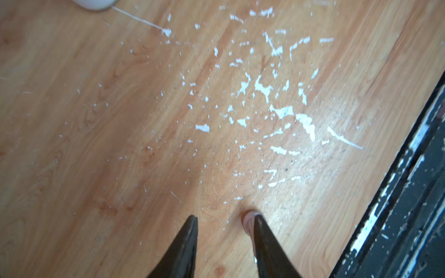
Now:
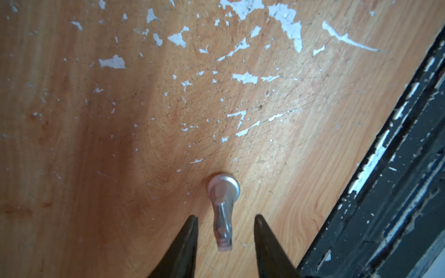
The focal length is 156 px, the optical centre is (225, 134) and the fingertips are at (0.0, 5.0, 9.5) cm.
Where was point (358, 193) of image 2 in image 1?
[359, 253]
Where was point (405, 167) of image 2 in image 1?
[395, 237]
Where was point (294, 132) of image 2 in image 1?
[308, 191]
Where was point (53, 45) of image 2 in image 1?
[174, 113]
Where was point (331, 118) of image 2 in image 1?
[334, 186]
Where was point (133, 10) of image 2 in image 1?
[221, 104]
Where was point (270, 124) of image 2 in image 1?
[292, 182]
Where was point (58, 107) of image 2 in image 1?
[163, 146]
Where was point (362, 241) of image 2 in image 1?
out of view
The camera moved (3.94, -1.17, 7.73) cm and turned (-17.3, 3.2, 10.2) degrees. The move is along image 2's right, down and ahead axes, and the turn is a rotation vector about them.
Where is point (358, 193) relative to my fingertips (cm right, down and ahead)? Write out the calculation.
Match in image 1: (359, 253)
Lens distortion: small, but non-square pixels can throw off triangulation
Depth by eye ≈ 15.2 cm
Right of the camera ≈ 13.0 cm
Down from the camera ≈ 5.4 cm
Offset = (right, down, depth) - fingertips = (13.0, 5.4, 15.2) - (0.0, 5.0, 9.5) = (13.0, 0.4, 5.7) cm
Would closing now pinch that exact spot? no
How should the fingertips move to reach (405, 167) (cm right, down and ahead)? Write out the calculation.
Match in image 1: (395, 237)
Lens distortion: small
Without the rotation = (395, 237) rotated by (17.3, -3.2, -10.2) degrees = (370, 151)
Shift in x = 370 - 405 = -35 px
Pixels from centre = 370 - 225 = 145 px
Depth = (focal length × move right - pixels from centre × move ahead) / shift = (156 × 3.94 - 145 × 7.73) / (-35) = (614.64 - 1120.85) / (-35) = -506.21 / (-35) = 14.5 cm
Right of the camera ≈ 16.8 cm
Down from the camera ≈ 2.9 cm
Offset = (right, down, depth) - fingertips = (16.8, 2.9, 14.5) - (0.0, 5.0, 9.5) = (16.8, -2.1, 5.0) cm
Would closing now pinch that exact spot? no
